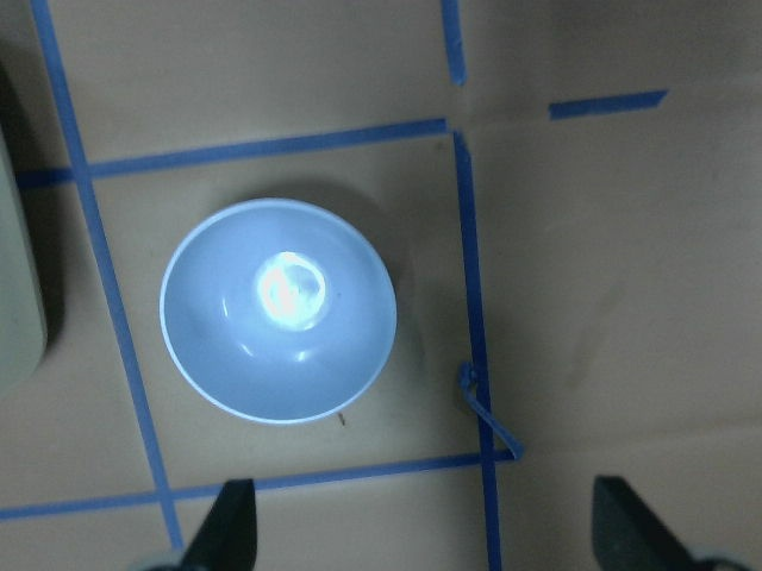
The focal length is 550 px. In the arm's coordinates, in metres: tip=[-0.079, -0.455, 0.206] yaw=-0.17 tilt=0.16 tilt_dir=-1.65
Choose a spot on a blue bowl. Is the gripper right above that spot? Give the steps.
Blue bowl: pixel (279, 306)
Spot straight below the gripper: (397, 287)
Error right in the image ~ -0.081 m
Error up in the image ~ -0.012 m
Image right, in the arm's axes = (cos(yaw), sin(yaw)) = (cos(-0.17), sin(-0.17)) = (0.986, -0.169)
Image up, in the arm's axes = (-sin(yaw), cos(yaw)) = (0.169, 0.986)
Move = error right * image right + error up * image up = -0.081 * (0.986, -0.169) + (-0.012) * (0.169, 0.986) = (-0.082, 0.002) m
Goal = tip + move = (-0.079, -0.455) + (-0.082, 0.002) = (-0.161, -0.453) m
Length of the move = sqrt((-0.082)**2 + 0.002**2) = 0.082 m
Lined up (within 0.02 m)? 0.082 >= 0.02, so no
